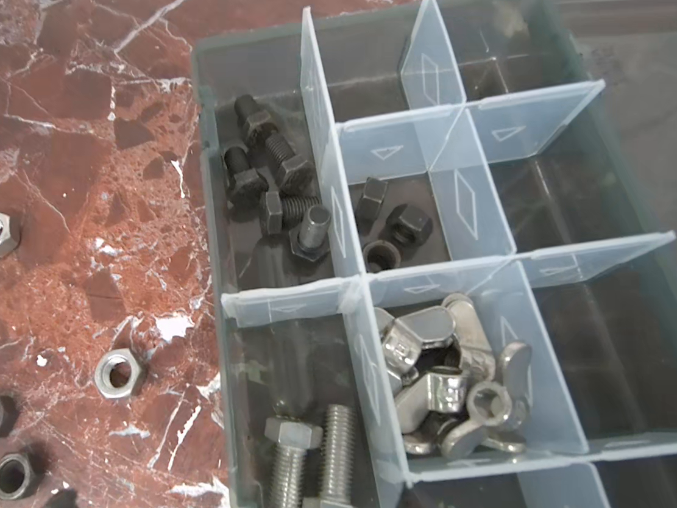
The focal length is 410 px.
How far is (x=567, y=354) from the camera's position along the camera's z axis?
0.244 meters

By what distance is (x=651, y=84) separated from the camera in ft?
1.025

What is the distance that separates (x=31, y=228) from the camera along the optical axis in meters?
0.225

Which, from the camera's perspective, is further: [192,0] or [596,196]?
[192,0]

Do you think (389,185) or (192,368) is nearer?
(192,368)

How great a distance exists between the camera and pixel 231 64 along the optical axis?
245mm

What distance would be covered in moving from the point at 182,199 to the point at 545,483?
0.224 meters

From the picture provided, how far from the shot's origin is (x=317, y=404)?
214mm

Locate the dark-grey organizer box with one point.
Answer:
(236, 260)

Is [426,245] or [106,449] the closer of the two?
[106,449]

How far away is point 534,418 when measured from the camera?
0.194 m

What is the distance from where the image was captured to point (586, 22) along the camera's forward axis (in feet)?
1.023

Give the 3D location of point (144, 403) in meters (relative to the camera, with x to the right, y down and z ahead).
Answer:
(-0.103, 0.075, 0.201)

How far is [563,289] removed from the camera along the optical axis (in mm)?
254

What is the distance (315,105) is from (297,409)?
15.4 centimetres

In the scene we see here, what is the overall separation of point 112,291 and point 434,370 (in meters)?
0.177

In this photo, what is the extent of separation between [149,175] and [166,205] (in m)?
0.025

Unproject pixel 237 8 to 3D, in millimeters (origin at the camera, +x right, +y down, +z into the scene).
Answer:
(-77, -172, 307)
